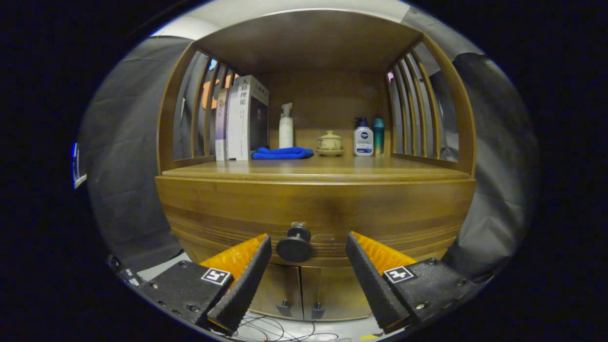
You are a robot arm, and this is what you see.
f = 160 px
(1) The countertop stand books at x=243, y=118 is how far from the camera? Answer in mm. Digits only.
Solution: 355
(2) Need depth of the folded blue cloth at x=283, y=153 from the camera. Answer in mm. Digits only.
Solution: 382
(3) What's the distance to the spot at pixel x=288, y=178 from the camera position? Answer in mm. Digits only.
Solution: 171
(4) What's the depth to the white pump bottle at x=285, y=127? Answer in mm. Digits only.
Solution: 472
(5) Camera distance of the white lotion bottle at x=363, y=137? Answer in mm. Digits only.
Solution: 458
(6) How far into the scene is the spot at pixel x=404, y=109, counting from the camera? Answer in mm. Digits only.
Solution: 345
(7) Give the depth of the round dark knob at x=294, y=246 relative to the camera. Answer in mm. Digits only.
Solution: 148
